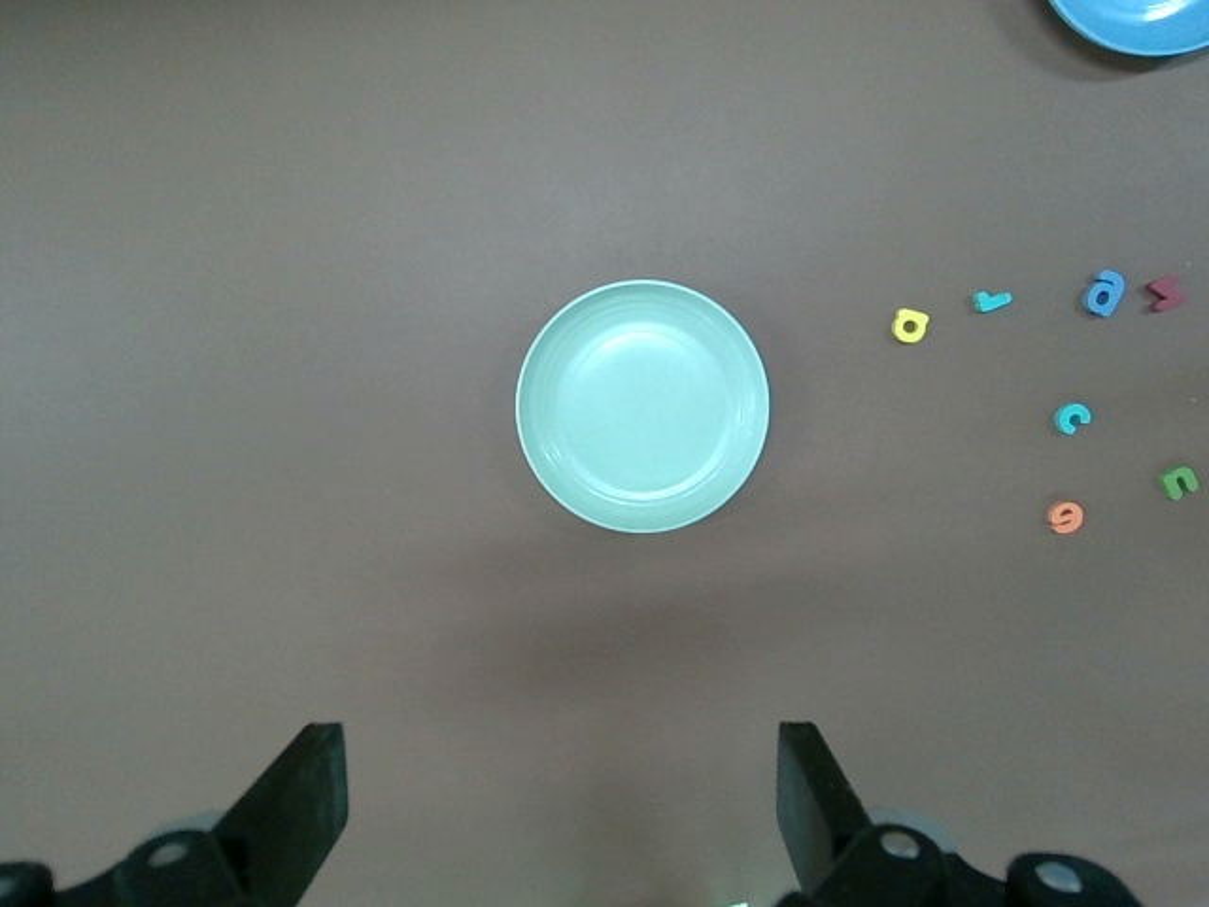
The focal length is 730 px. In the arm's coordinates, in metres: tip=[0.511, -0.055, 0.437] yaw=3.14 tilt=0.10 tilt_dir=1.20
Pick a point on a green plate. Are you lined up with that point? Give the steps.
Green plate: pixel (645, 386)
Where the gripper would land: (617, 439)
Gap right in the picture ≈ 0.023 m
Gap up in the picture ≈ 0.043 m
Picture right, in the arm's axes = (cos(yaw), sin(yaw)) = (cos(3.14), sin(3.14)) = (-1.000, 0.002)
Picture up, in the arm's axes = (-sin(yaw), cos(yaw)) = (-0.002, -1.000)
Move = gap right × picture right + gap up × picture up = 0.023 × (-1.000, 0.002) + 0.043 × (-0.002, -1.000) = (-0.023, -0.043) m
Goal = tip + move = (0.511, -0.055) + (-0.023, -0.043) = (0.488, -0.098) m
Distance to move = √((-0.023)² + (-0.043)²) = 0.049 m
Lined up (within 0.02 m)? 0.049 ≥ 0.02, so no
